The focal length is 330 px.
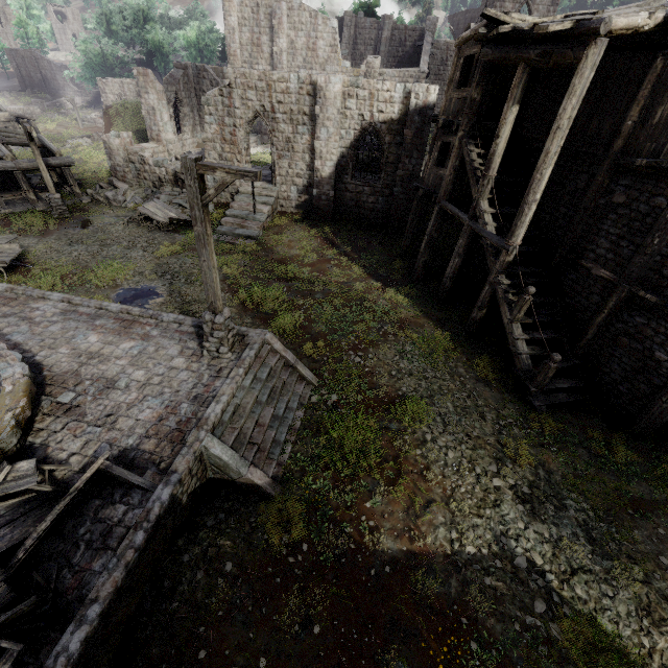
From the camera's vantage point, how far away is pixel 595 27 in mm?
7816

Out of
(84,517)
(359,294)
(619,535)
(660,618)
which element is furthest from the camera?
(359,294)

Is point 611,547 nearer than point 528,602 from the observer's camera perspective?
No

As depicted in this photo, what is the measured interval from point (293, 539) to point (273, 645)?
1.61 meters

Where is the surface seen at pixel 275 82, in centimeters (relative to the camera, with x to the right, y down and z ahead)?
(-324, -1380, 1836)

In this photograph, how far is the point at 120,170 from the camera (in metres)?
22.7

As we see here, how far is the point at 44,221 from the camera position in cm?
1900

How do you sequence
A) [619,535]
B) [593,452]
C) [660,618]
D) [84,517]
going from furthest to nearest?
[593,452], [619,535], [660,618], [84,517]

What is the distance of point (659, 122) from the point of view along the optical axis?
28.6ft

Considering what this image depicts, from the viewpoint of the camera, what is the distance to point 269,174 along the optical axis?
2433 centimetres

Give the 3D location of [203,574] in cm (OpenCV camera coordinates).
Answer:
(-251, 461, 639)

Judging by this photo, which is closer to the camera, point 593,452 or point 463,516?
point 463,516

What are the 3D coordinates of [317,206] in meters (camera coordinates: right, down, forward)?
(-1.04, -8.22, 21.48)

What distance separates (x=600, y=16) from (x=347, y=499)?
12689 millimetres

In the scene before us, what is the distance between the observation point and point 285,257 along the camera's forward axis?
61.7ft

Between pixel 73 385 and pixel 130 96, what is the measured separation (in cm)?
5155

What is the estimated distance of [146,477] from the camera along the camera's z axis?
20.6ft

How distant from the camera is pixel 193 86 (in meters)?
27.9

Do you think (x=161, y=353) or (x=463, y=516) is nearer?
(x=463, y=516)

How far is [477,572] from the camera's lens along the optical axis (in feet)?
22.3

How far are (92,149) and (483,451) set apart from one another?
1403 inches

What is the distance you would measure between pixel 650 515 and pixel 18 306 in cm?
1774

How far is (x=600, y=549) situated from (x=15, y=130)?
37136 millimetres
